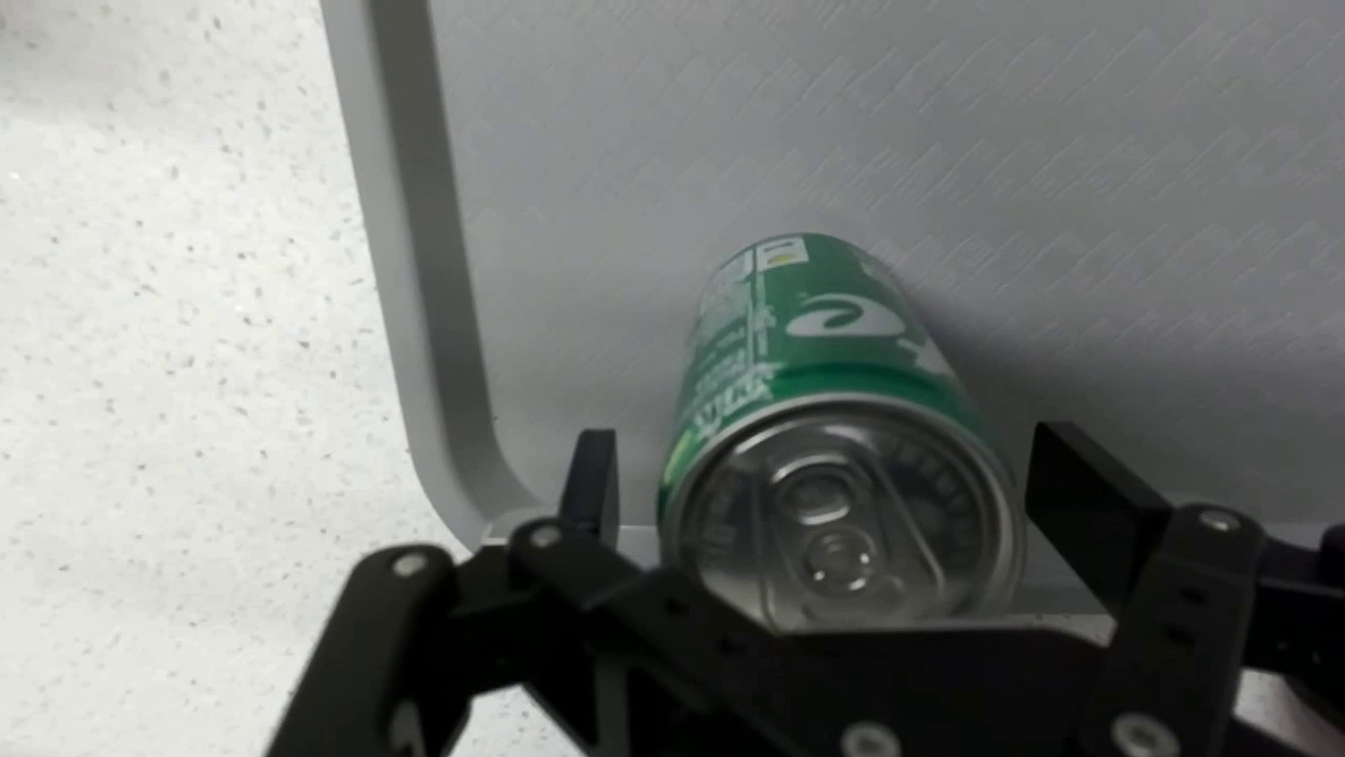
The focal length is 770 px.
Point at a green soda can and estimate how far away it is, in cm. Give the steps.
Pixel: (829, 351)
Opposite edges: (674, 435), (981, 424)
Apparent size = sqrt((981 - 674)**2 + (435 - 424)**2) = 307 px
Physical size ~ 4.6 cm
Distance from the camera = focal length * physical size / apparent size = 770 * 4.6 / 307 = 11.5 cm
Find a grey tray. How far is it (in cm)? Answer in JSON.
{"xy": [629, 127], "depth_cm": 19.5}
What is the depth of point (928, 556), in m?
0.116
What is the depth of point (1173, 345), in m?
0.205
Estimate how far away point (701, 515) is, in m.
0.117
